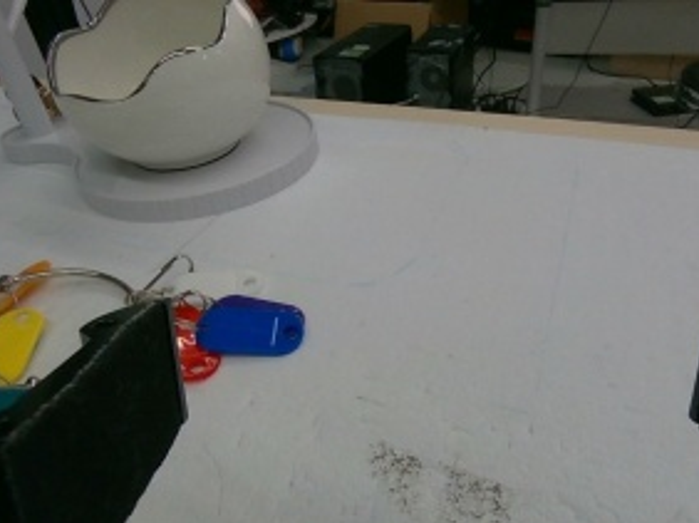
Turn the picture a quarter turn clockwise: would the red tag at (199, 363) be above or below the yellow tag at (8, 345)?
below
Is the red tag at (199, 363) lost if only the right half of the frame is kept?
yes
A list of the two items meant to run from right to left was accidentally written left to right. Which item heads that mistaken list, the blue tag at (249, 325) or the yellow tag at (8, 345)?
the yellow tag
